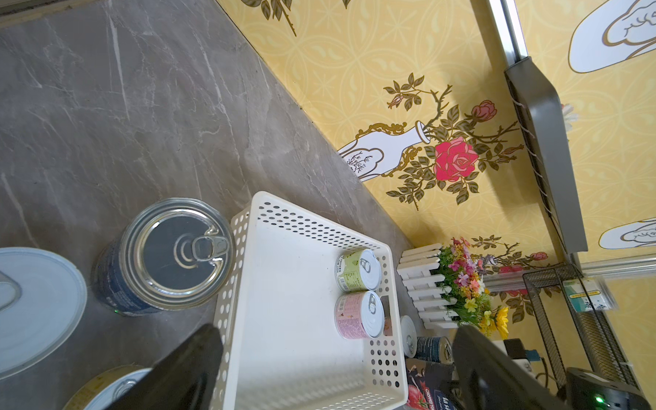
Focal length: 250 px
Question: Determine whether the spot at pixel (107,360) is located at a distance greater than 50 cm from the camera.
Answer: Nope

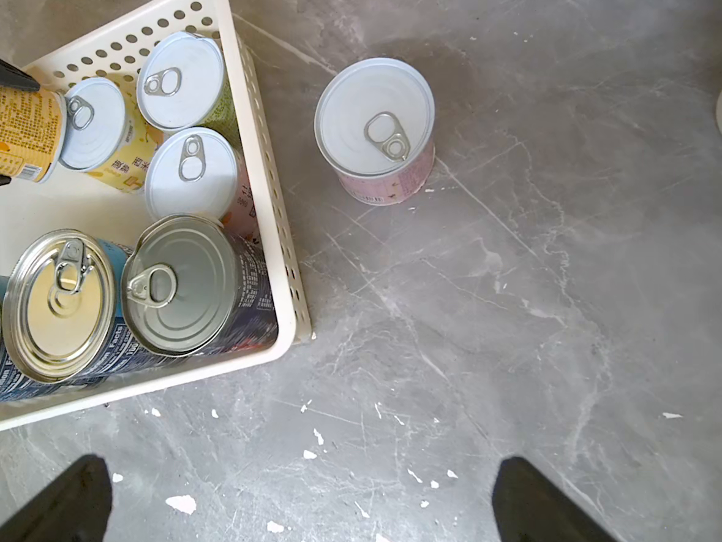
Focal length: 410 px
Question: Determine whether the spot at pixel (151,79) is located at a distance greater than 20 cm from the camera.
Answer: Yep

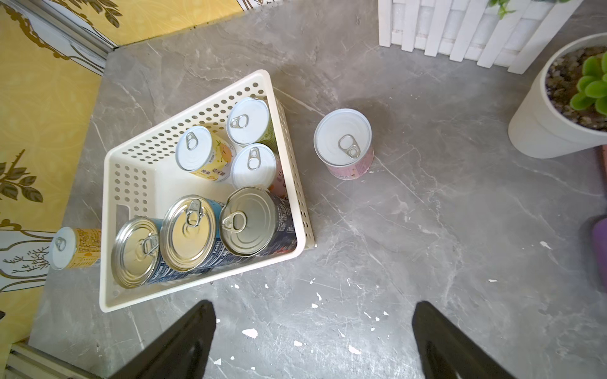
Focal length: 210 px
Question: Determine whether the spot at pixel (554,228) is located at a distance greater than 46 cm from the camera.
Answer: Nope

